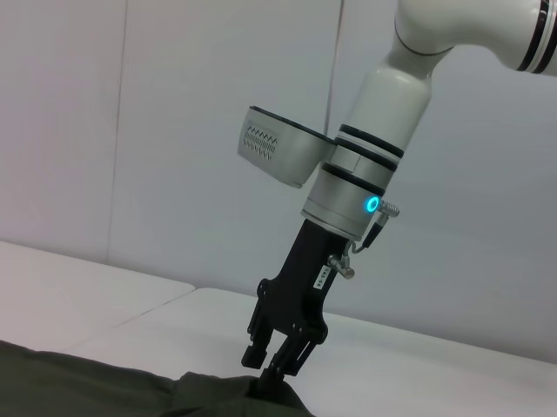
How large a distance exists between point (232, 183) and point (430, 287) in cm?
34.8

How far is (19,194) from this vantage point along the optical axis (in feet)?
3.298

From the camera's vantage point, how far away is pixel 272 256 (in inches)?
33.81

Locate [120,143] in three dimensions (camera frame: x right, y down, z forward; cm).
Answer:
(-26.5, -11.9, 92.9)

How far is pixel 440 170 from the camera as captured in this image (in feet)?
2.501

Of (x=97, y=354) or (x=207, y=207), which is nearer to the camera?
(x=97, y=354)

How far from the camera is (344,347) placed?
694 mm

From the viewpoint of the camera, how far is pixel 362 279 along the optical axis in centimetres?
81.4

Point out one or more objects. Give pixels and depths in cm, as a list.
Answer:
- cloth (105,392): 49.7 cm
- pale wall (175,104): 88.8 cm

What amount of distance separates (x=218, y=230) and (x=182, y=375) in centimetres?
37.3

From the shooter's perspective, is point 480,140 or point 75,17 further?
point 75,17

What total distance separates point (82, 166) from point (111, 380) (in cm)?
53.3

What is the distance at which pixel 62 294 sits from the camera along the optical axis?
2.549 ft

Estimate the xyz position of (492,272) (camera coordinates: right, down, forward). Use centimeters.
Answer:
(30.9, 8.6, 75.4)

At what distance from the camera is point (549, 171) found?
71.8 cm

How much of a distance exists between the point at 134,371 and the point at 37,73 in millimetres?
654

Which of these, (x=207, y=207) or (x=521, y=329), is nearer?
(x=521, y=329)

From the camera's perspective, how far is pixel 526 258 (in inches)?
29.04
